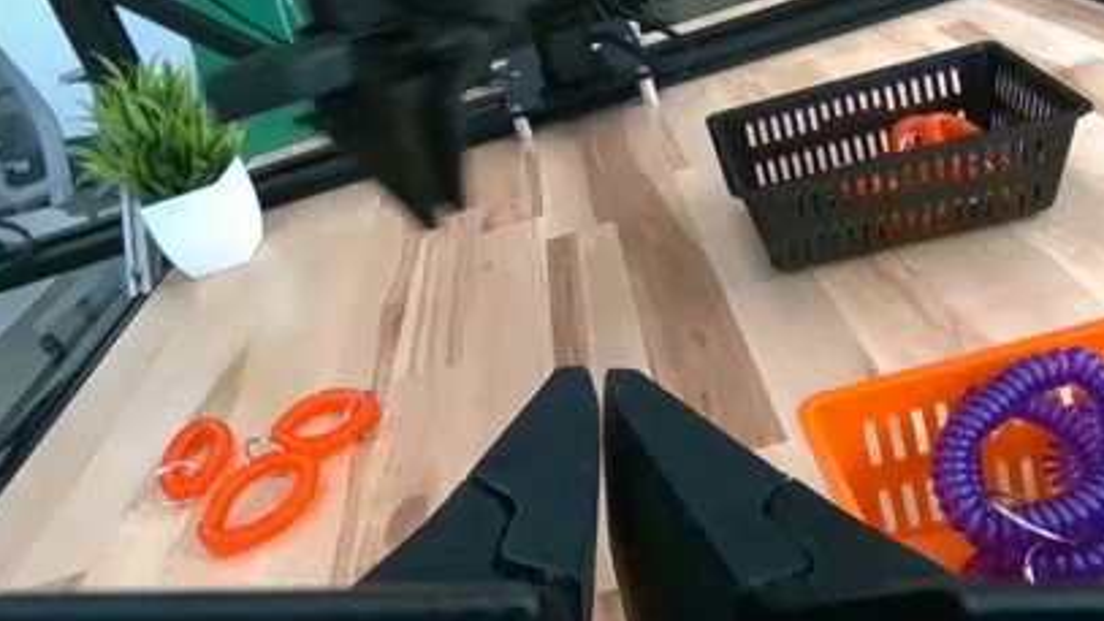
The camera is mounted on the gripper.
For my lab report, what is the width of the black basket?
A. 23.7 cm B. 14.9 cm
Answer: B
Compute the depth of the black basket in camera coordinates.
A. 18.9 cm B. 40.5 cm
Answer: B
